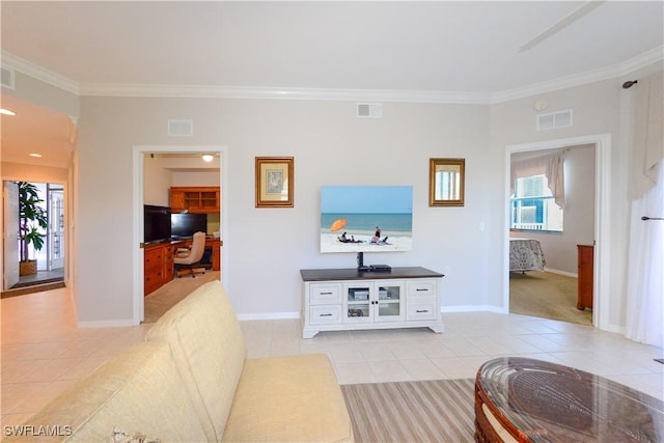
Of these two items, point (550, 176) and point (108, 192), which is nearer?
point (108, 192)

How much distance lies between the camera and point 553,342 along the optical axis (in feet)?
9.91

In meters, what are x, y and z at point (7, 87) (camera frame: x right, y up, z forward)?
(-3.08, 1.27, 2.83)

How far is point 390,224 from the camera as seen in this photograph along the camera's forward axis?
3572mm

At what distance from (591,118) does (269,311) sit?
14.3 feet

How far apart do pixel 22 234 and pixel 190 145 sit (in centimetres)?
577

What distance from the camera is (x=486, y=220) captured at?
3.95 m

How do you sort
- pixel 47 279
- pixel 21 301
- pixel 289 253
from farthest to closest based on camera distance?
pixel 47 279
pixel 21 301
pixel 289 253

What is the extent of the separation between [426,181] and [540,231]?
4.87 meters

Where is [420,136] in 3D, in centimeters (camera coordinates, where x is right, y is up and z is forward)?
(114, 109, 382)

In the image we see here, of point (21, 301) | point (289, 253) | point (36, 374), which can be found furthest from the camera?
point (21, 301)

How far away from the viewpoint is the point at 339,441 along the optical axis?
45.6 inches

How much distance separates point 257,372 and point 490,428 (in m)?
1.19

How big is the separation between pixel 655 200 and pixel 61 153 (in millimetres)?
8205

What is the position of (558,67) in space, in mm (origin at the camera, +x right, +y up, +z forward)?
(2414, 1635, 3174)

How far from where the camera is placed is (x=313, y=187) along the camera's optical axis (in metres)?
3.69

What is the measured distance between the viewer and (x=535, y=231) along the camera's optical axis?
7.09m

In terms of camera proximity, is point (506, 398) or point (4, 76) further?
point (4, 76)

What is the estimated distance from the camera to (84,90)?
340 centimetres

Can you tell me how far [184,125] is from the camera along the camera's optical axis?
3.55 meters

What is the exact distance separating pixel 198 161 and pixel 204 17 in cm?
485

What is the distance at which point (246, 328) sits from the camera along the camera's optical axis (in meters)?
3.40

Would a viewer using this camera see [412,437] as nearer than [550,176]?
Yes
